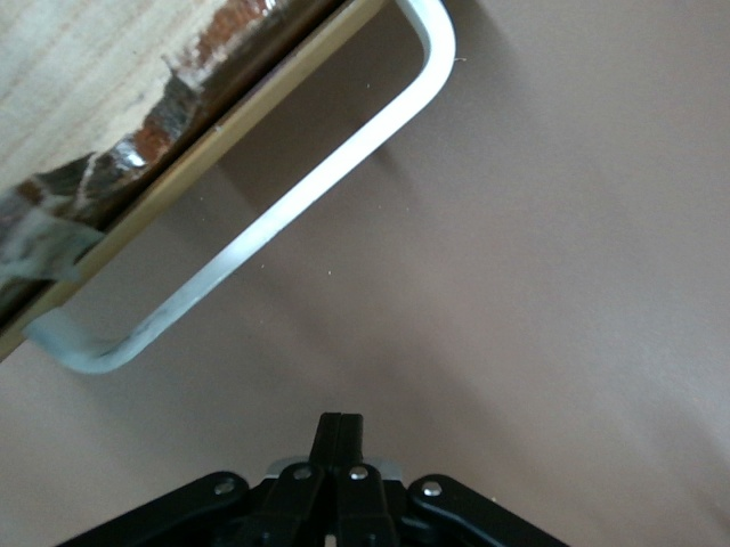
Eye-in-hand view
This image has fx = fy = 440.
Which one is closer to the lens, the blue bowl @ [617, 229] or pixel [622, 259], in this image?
Blue bowl not found.

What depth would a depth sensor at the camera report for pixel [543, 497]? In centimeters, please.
32.7 cm.

